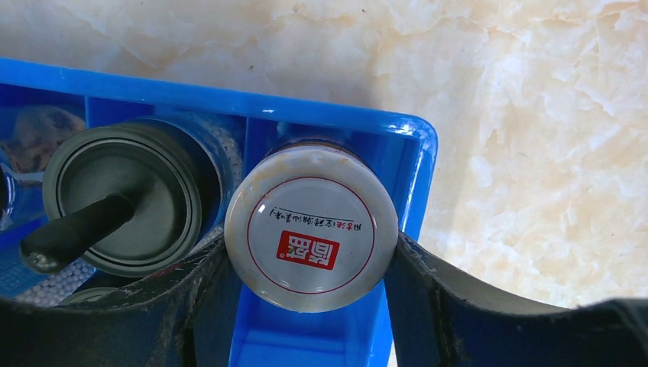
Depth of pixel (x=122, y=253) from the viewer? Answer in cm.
That's 13.0 cm.
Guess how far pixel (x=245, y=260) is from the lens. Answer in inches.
4.6 in, roughly.
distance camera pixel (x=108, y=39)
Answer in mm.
Estimated at 216 mm.
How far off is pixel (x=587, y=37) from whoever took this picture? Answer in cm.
Close to 21.5 cm.
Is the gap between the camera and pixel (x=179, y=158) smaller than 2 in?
No
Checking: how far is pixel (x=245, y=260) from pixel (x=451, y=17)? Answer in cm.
About 19.9 cm.
